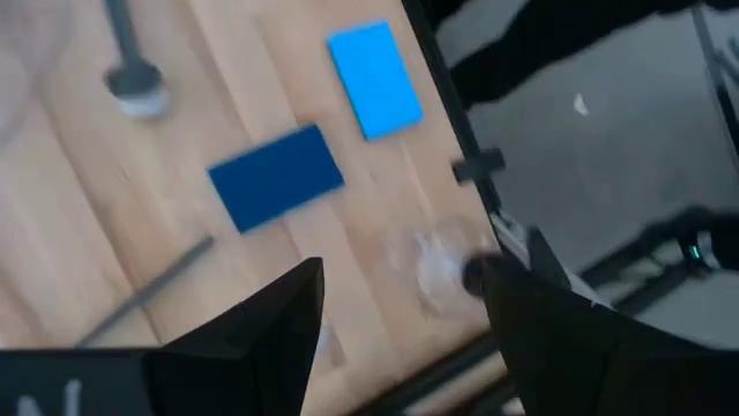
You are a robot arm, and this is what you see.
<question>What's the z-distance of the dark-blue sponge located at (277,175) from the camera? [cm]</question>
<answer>About 33.4 centimetres</answer>
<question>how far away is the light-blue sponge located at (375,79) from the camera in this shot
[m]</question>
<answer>About 0.361 metres</answer>
